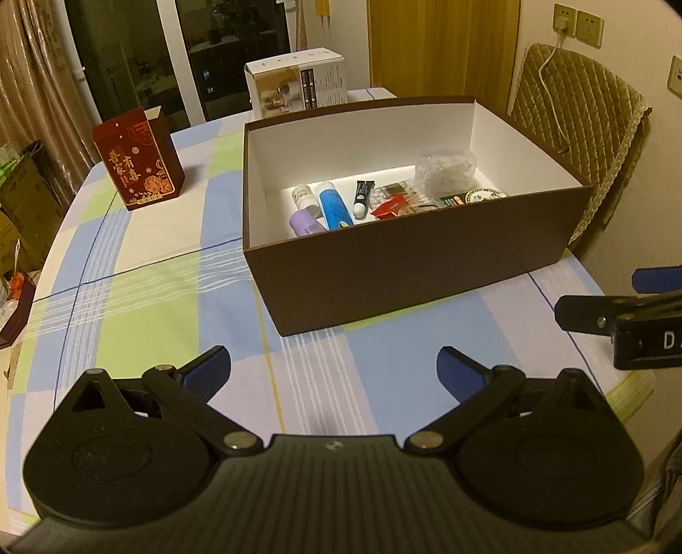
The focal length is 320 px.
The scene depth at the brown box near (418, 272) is two hundred sixty-eight millimetres.
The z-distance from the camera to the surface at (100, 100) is one thousand two hundred eighty-three millimetres.
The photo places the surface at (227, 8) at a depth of one thousand three hundred fifty-seven millimetres.
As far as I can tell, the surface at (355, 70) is seven hundred eighty-nine millimetres from the camera.
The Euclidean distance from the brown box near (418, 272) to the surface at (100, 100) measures two thousand thirty-five millimetres.
